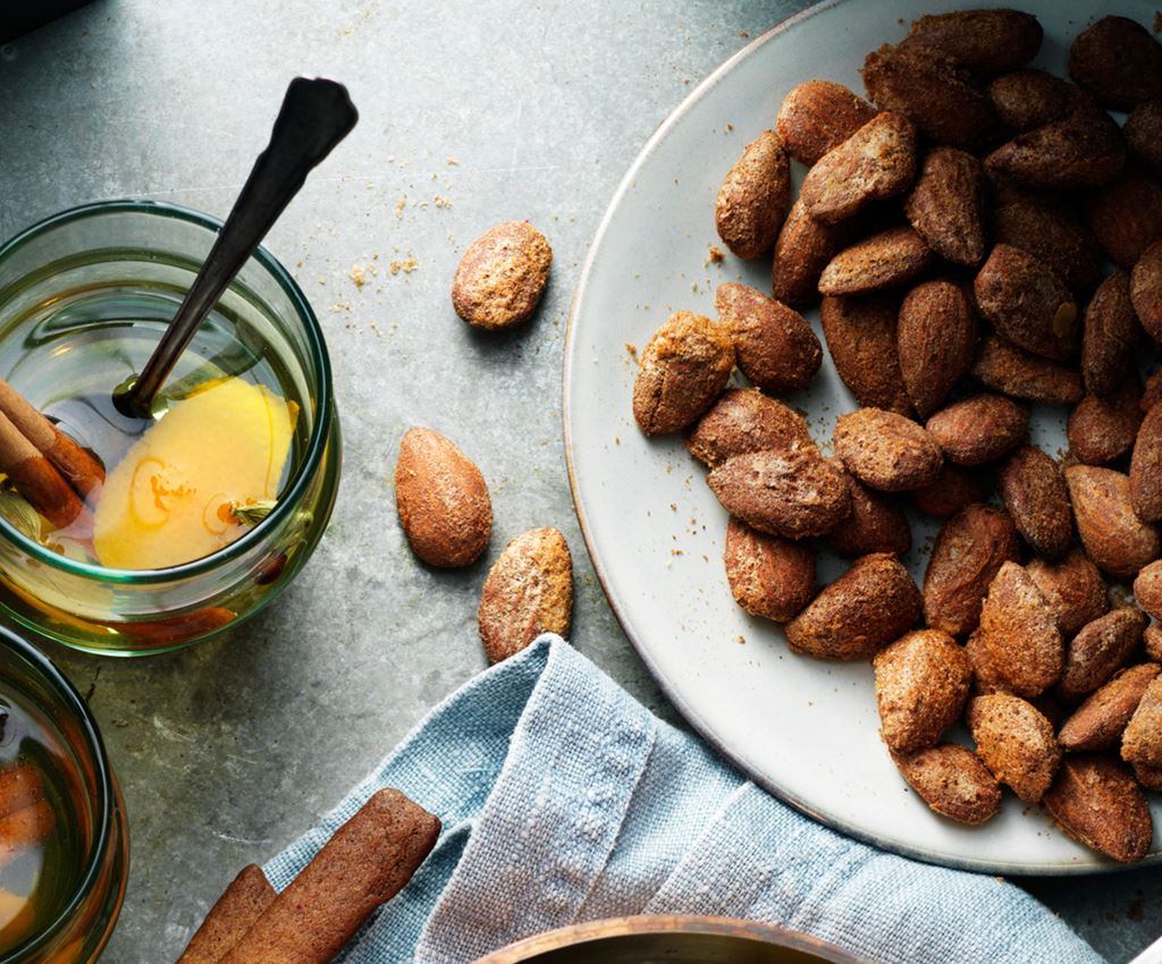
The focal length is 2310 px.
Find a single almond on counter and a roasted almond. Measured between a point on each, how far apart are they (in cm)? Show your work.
Single almond on counter: at (440, 500), depth ≈ 42.3 cm
Roasted almond: at (783, 491), depth ≈ 41.5 cm
Gap in the image plane ≈ 6.2 cm
Depth gap = 42.3 − 41.5 = 0.8 cm
Total distance = √(gap in the image plane² + depth gap²) = √(6.2² + 0.8²) = 6.3 cm
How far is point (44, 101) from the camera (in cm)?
44.0
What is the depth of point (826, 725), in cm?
42.3
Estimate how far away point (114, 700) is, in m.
0.425
